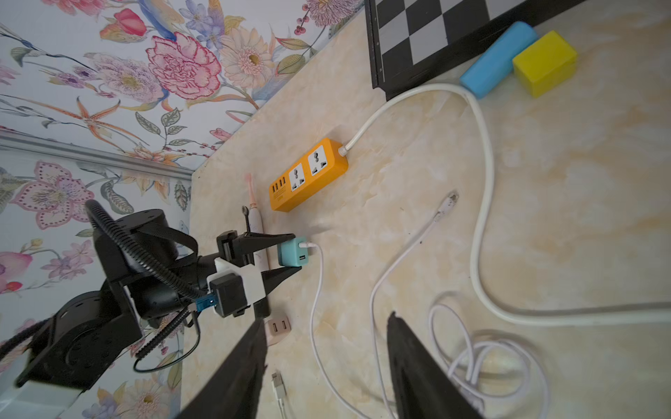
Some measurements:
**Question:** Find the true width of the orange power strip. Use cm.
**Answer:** 5.8 cm

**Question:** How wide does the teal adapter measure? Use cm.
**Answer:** 4.6 cm

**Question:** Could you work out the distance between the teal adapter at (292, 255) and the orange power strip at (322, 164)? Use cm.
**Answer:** 13.1 cm

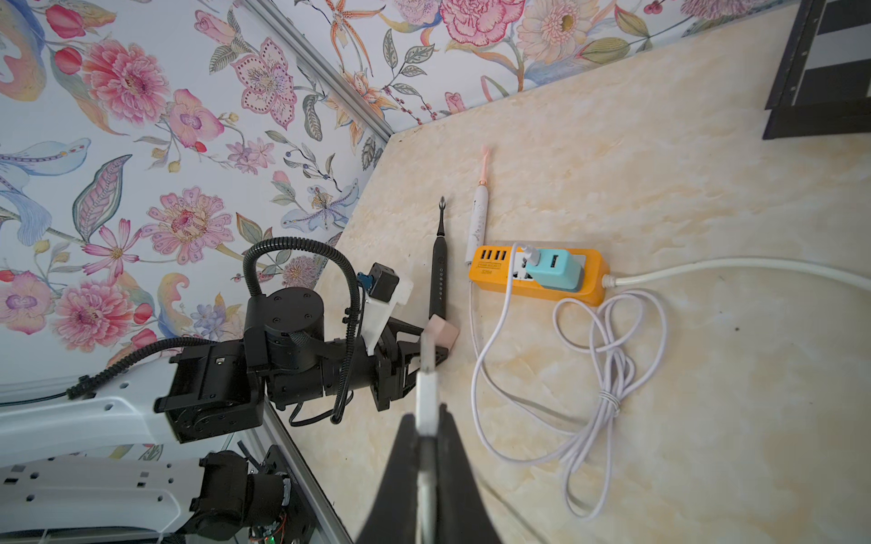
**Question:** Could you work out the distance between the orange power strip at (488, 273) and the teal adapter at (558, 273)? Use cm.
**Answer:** 11.6 cm

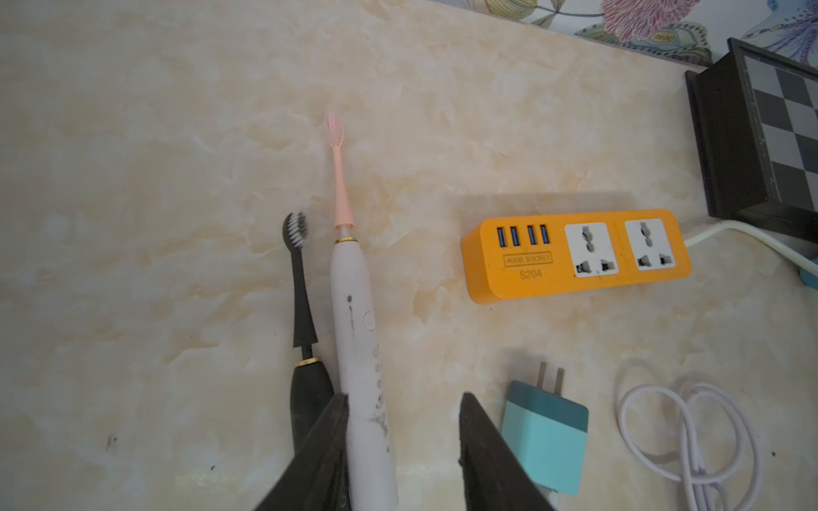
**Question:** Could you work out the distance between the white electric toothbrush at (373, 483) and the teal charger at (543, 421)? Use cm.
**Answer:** 9.5 cm

